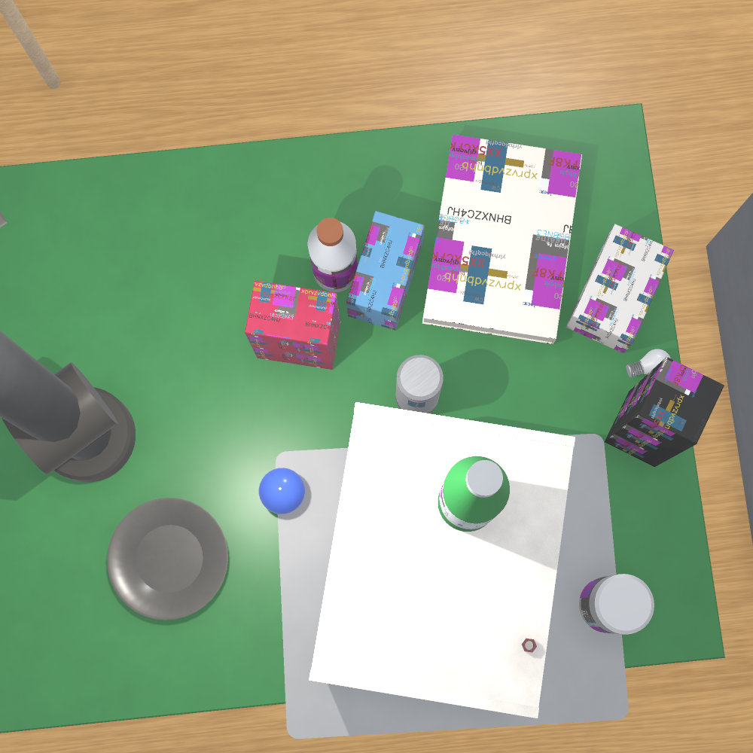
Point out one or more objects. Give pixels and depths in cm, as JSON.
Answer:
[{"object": "book", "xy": [503, 239], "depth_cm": 156.1}, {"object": "box", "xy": [664, 413], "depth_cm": 133.5}]

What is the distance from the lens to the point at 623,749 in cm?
222.0

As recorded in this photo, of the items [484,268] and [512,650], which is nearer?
[512,650]

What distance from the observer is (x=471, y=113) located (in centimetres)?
244.5

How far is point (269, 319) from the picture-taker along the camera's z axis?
4.678ft

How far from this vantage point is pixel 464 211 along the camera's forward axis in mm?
1568

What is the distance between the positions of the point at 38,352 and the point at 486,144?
0.62 meters

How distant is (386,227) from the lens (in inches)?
59.68

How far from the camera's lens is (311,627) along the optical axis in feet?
4.93

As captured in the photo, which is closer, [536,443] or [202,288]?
[536,443]

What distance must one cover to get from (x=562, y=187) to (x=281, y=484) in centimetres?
51.0

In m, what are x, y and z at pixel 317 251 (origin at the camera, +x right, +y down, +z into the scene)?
(-0.068, -0.145, 1.453)

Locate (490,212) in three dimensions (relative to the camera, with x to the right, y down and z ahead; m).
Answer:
(0.143, -0.205, 1.568)

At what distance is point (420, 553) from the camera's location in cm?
126.9

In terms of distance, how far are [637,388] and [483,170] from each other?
33.9 cm

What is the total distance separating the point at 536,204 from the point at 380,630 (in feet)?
1.96

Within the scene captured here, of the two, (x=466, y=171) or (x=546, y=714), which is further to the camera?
(x=466, y=171)

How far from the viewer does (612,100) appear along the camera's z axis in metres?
2.45
